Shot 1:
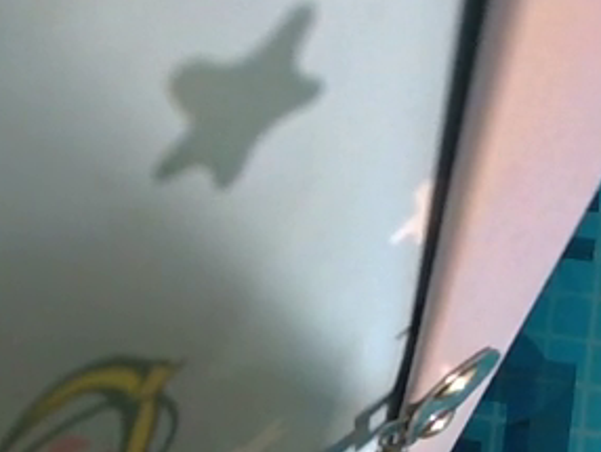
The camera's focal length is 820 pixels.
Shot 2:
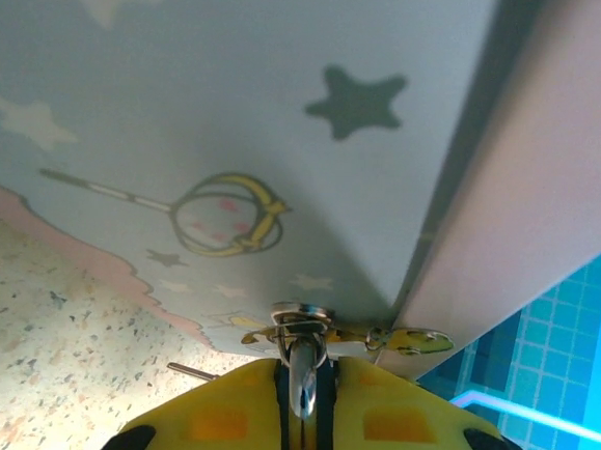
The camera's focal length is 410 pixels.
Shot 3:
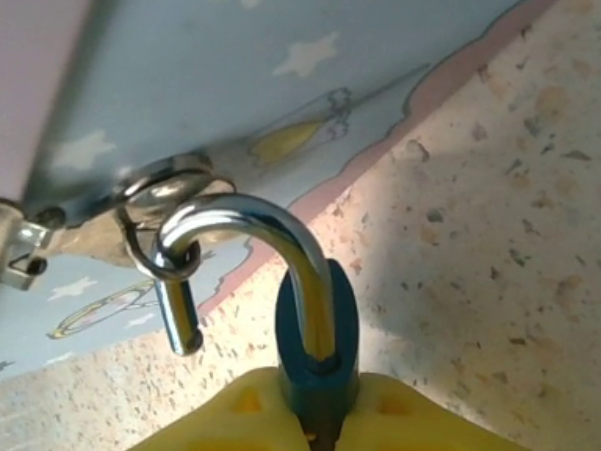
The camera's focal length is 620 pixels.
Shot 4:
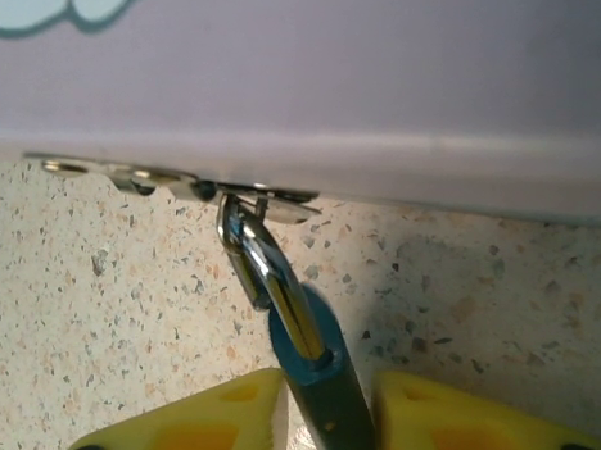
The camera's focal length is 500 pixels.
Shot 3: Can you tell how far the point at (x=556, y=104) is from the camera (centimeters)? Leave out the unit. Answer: 7.6
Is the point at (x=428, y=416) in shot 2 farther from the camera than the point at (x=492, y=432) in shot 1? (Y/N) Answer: N
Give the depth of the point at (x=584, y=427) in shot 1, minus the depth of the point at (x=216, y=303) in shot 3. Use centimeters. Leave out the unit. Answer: 50.2
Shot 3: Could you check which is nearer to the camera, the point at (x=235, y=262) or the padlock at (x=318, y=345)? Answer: padlock at (x=318, y=345)
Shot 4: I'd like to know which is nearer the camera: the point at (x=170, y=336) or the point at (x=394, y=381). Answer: point at (x=394, y=381)
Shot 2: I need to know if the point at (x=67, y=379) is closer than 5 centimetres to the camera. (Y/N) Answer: N
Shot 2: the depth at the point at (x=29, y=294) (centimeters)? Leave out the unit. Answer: 9.4
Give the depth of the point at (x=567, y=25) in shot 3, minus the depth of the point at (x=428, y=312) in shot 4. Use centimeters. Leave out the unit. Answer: -2.4
